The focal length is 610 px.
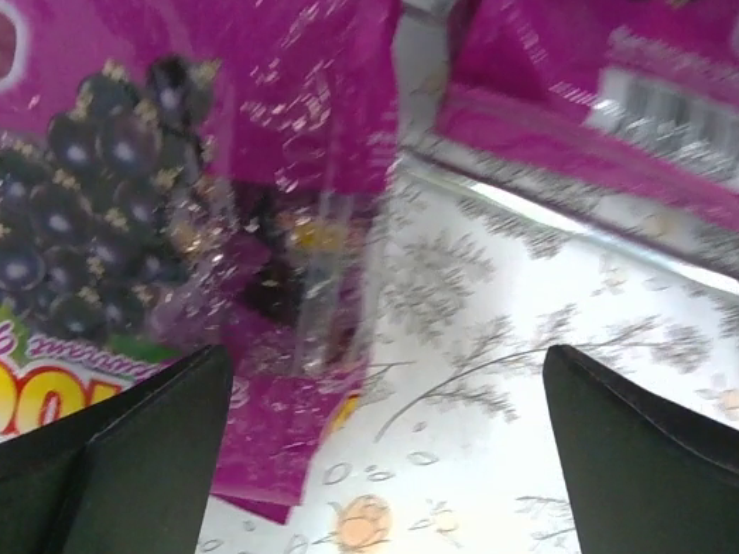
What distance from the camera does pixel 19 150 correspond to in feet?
0.438

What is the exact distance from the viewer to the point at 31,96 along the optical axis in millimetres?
130

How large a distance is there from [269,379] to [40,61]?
8.6cm

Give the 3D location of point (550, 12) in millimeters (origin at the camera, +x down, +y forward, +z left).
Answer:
(-65, 146, -45)

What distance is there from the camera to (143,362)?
155mm

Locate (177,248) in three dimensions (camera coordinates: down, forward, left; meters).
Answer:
(-0.007, 0.140, 0.043)

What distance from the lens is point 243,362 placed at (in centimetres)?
15.2

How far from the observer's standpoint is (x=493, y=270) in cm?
22.1

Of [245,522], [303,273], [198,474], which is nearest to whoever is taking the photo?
[198,474]

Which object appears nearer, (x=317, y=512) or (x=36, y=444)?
(x=36, y=444)

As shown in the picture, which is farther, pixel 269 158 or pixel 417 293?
pixel 417 293

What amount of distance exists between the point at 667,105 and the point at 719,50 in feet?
0.069

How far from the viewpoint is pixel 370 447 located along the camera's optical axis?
21.3 cm

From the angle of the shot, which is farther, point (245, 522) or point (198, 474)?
point (245, 522)

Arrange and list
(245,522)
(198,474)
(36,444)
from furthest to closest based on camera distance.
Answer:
(245,522) > (198,474) > (36,444)

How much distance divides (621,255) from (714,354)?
52mm

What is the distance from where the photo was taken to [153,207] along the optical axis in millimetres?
136

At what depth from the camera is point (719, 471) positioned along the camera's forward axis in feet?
0.228

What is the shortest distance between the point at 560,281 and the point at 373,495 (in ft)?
0.334

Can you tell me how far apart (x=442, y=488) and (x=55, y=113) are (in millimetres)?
164

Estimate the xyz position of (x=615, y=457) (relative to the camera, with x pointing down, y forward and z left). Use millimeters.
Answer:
(31, 101, -42)

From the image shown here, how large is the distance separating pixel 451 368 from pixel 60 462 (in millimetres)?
156

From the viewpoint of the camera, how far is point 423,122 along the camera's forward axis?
0.225 metres
